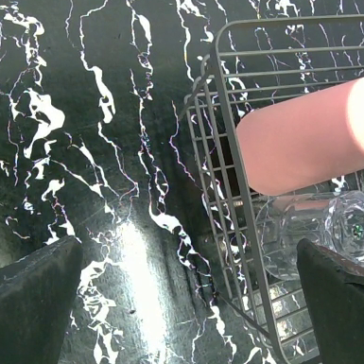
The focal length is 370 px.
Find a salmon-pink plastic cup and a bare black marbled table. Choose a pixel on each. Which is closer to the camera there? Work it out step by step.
Salmon-pink plastic cup: at (317, 134), depth ≈ 26.0 cm
Bare black marbled table: at (34, 82), depth ≈ 30.9 cm
Comparison: 26.0 < 30.9
Closer: salmon-pink plastic cup
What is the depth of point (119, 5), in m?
0.347
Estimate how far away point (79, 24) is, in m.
0.330
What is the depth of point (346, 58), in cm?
46.3
